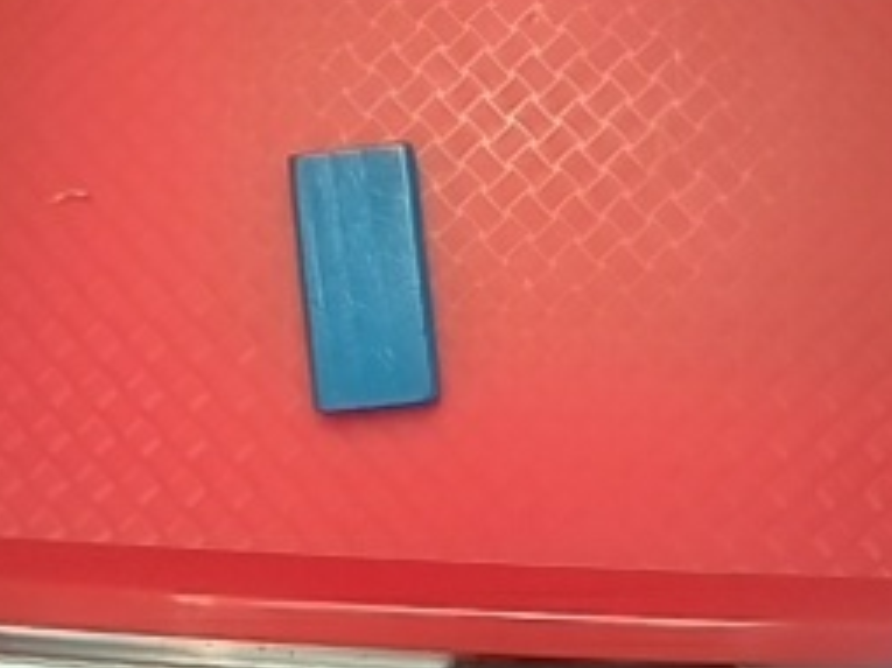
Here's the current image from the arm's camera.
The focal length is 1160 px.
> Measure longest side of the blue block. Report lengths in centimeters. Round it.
6 cm.
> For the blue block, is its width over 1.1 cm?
Yes.
